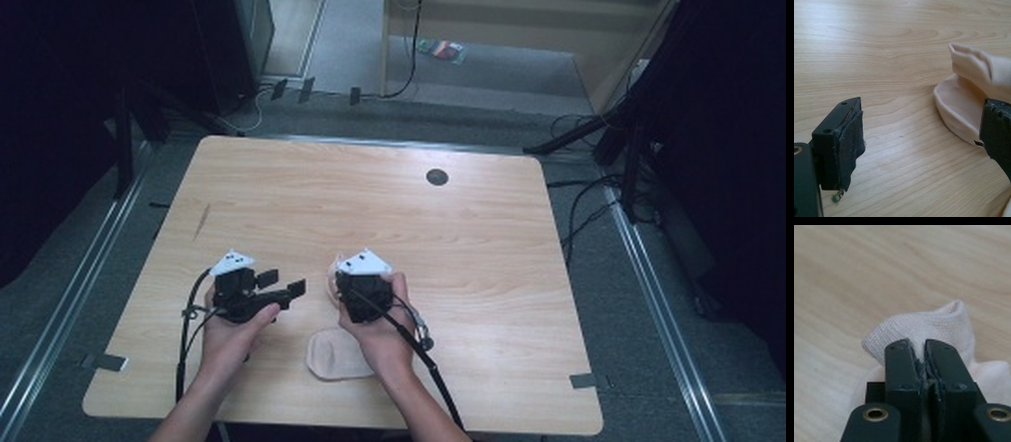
Input: Let me check the distance from the pale sock at 938,331 to pixel 934,232.
Output: 162 millimeters.
Input: For this photo, is pixel 963,427 or the pale sock at 938,331 closer to the camera?
Output: Pixel 963,427.
Input: Estimate the distance that separates pixel 797,357 and pixel 858,368.
Output: 40 millimeters.
Input: does pixel 850,285 sit closer to the lens than pixel 934,232 does
True or false?
Output: True.
Input: Straight-line distance, pixel 963,427 to pixel 938,329?
Output: 57 millimeters.
Input: which is nearer, pixel 926,430 or pixel 797,357
Output: Pixel 926,430.
Input: distance from camera to pixel 938,329?
Output: 128 millimeters.
Input: Report the point-to-point distance between pixel 926,430 and pixel 850,285.
Output: 161 millimeters.
